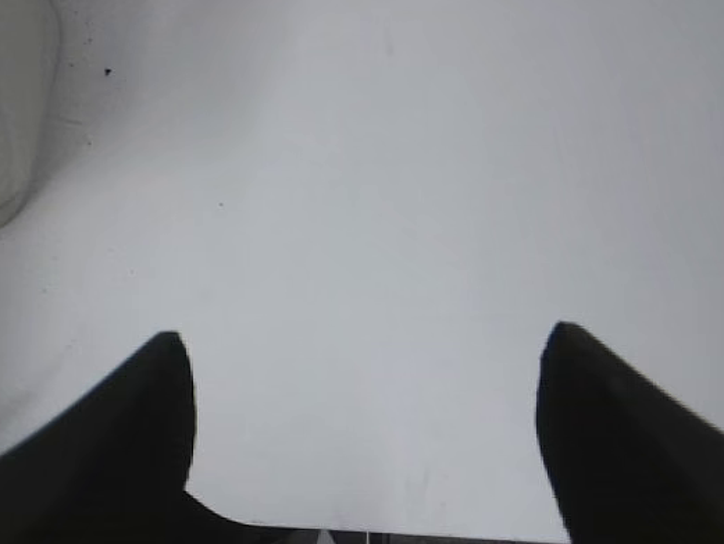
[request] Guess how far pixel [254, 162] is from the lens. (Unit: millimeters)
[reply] ~340 millimeters.
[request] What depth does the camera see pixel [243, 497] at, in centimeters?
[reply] ~34 centimeters.
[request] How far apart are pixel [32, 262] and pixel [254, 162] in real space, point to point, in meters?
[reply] ~0.12 meters.
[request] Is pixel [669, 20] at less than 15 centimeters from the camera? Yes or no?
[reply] No.
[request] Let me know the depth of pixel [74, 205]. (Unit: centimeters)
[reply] ~35 centimeters.
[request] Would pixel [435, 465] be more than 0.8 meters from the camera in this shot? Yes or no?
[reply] No.
